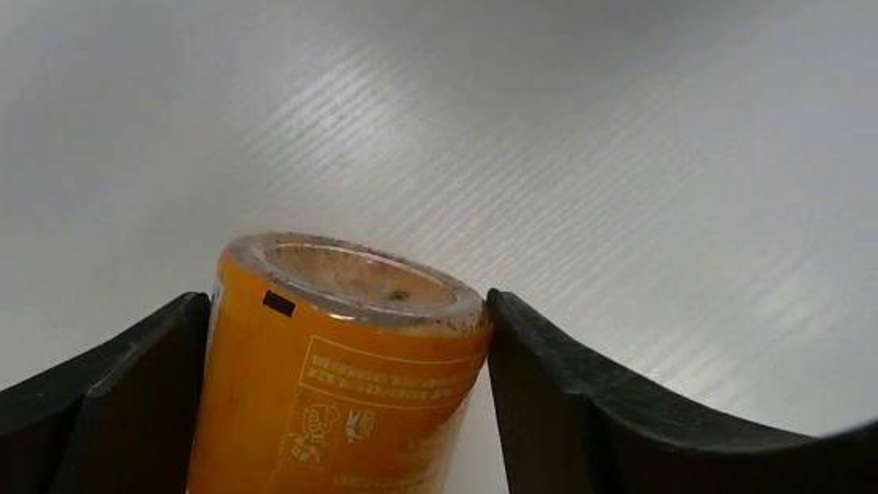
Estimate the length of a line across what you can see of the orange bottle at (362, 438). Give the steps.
Physical span ≈ 5.3 cm
Edge pixels: (200, 414), (452, 452)
Span in pixels = √((452 − 200)² + (452 − 414)²) = 255 px
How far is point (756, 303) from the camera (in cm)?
20.3
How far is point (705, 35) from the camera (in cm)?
20.7
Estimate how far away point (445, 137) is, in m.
0.208
